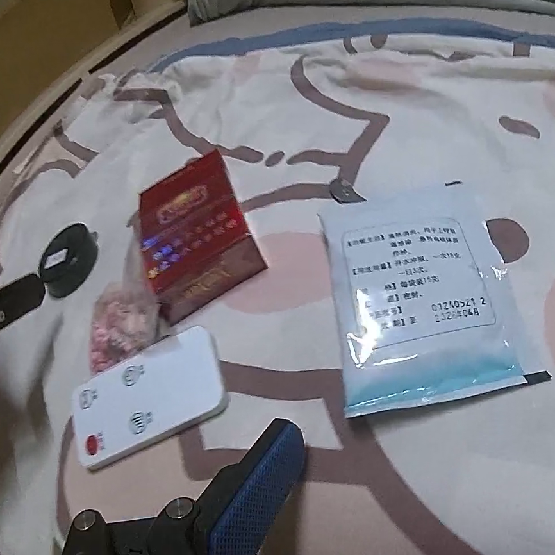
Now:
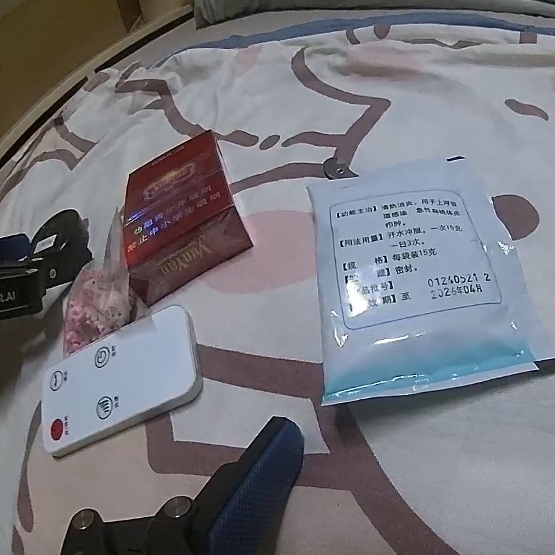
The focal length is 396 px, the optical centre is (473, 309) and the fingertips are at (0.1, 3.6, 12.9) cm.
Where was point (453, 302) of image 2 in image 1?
[454, 325]
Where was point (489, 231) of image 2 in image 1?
[484, 256]
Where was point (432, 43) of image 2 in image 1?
[428, 55]
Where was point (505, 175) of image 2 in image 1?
[499, 199]
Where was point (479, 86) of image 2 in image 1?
[474, 102]
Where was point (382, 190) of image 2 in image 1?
[388, 219]
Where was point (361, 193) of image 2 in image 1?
[369, 222]
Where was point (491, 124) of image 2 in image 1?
[485, 143]
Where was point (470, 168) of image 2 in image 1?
[467, 193]
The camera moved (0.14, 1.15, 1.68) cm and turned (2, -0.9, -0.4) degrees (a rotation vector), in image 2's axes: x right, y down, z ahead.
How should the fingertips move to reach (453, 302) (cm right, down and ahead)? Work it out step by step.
Match in image 1: (454, 325)
Lens distortion: small
Without the rotation = (454, 325) rotated by (-2, 0.9, 0.4) degrees = (460, 339)
Disparity in y = 339 − 302 = 37 px
Pixels from centre = 339 − 309 = 30 px
Depth = (focal length × move down − pixels from centre × move ahead) / disparity = (396 × 1.15 − 30 × 1.68) / 37 = (455.4 − 50.4) / 37 = 405 / 37 = 10.9 cm
Right of the camera = (x − centre x) × depth / focal length = (453 − 473) × 10.9 / 396 = -0.6 cm
Down from the camera = (y − centre y) × depth / focal length = (302 − 309) × 10.9 / 396 = -0.2 cm
From the fingertips = (right, down, depth) − fingertips = (-0.6, -0.2, 10.9) − (0.1, 3.6, 12.9) = (-0.7, -3.8, -2.0) cm
Would closing now pinch that exact spot? no
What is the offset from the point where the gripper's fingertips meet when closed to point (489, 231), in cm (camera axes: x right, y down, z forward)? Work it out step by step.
Match in image 1: (484, 256)
Lens distortion: small
Without the rotation = (484, 256) rotated by (-2, 0.9, 0.4) degrees = (490, 270)
Disparity in y = 270 − 231 = 39 px
Pixels from centre = 270 − 309 = -39 px
Depth = (focal length × move down − pixels from centre × move ahead) / disparity = (396 × 1.15 − (-39) × 1.68) / 39 = (455.4 − (-65.52)) / 39 = 520.92 / 39 = 13.4 cm
Right of the camera = (x − centre x) × depth / focal length = (489 − 473) × 13.4 / 396 = 0.5 cm
Down from the camera = (y − centre y) × depth / focal length = (231 − 309) × 13.4 / 396 = -2.6 cm
From the fingertips = (right, down, depth) − fingertips = (0.5, -2.6, 13.4) − (0.1, 3.6, 12.9) = (0.4, -6.2, 0.5) cm
Would closing now pinch that exact spot? no
